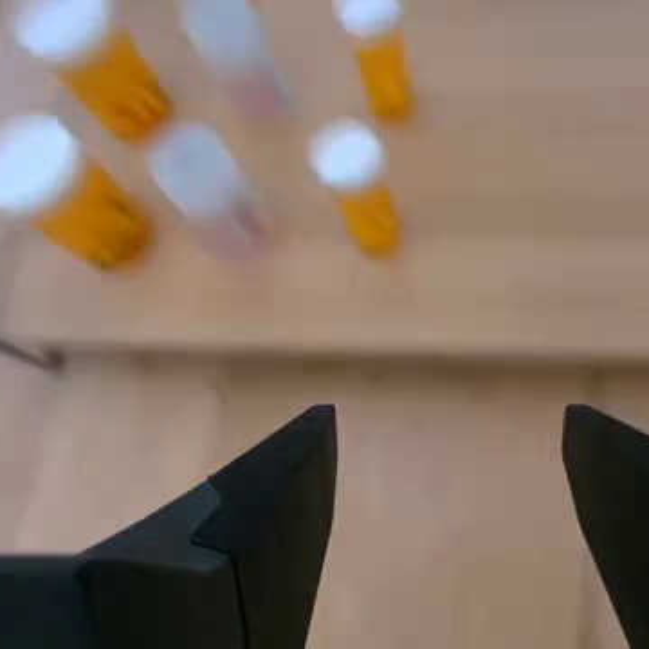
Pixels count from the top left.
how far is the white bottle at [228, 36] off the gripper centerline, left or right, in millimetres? Taken left-right from the claw, the white bottle at [228, 36] is located 86 mm to the left.
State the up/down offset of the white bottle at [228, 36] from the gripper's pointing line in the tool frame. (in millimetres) The TCP, moving up or down in the tool frame to center on the white bottle at [228, 36], needs to go 90 mm up.
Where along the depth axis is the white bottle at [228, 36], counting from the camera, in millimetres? The white bottle at [228, 36] lies at roughly 263 mm from the camera.
